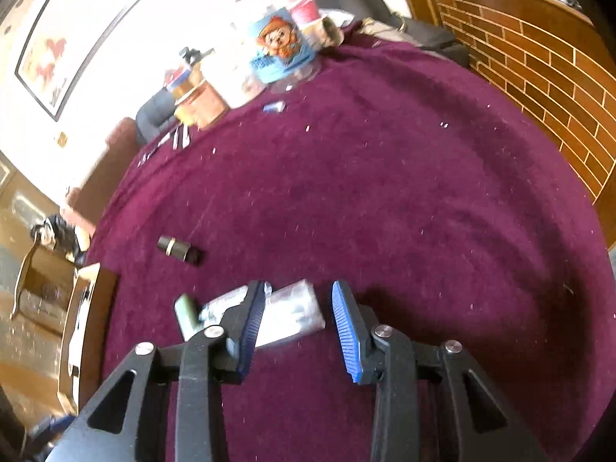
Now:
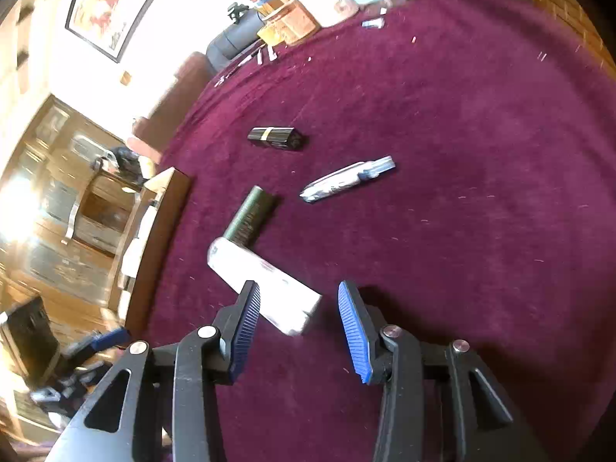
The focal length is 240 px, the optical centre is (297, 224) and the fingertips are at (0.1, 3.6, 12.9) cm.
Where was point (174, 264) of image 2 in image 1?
[112, 360]
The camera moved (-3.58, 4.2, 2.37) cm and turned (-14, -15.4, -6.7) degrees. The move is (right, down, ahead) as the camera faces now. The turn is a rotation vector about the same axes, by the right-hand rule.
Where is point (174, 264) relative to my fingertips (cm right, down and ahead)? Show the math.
Match in image 1: (112, 360)
Lens distortion: too large to triangulate
Estimated depth ≈ 27.7 cm
Right of the camera ≈ -15.8 cm
Down from the camera ≈ 5.1 cm
Offset = (right, down, depth) − fingertips = (-15.8, 5.1, 27.7) − (0.1, 3.6, 12.9) = (-15.9, 1.5, 14.8) cm
Would closing now pinch that exact spot? no
